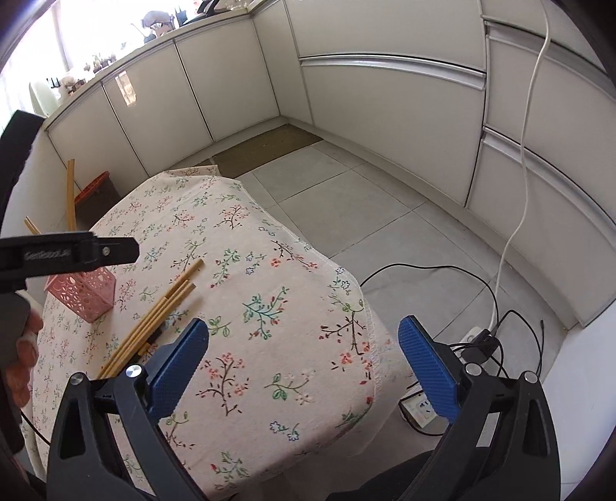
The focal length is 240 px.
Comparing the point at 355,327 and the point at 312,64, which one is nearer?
the point at 355,327

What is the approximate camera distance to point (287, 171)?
0.887m

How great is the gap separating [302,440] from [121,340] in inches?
9.77

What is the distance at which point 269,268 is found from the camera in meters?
0.243

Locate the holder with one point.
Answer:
(82, 295)

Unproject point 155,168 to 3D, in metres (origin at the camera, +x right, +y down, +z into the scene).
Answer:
(-0.800, -0.463, 1.034)

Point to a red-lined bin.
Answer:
(96, 189)

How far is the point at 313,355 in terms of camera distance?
178 millimetres

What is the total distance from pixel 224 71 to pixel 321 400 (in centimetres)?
132.1

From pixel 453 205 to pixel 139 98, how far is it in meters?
1.359

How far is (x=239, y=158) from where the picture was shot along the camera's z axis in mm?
1089

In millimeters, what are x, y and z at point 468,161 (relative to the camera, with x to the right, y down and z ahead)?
(352, -199, 390)

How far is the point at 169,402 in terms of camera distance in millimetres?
63

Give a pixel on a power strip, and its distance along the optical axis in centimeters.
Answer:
(419,408), 30.0 centimeters

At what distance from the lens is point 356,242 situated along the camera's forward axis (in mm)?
588

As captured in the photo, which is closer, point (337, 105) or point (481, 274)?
point (481, 274)

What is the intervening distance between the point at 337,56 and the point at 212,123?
781mm

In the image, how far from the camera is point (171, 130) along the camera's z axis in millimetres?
953

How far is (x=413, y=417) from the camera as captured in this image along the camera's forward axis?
0.964ft

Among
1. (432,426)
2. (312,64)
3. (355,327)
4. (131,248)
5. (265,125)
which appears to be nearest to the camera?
(131,248)
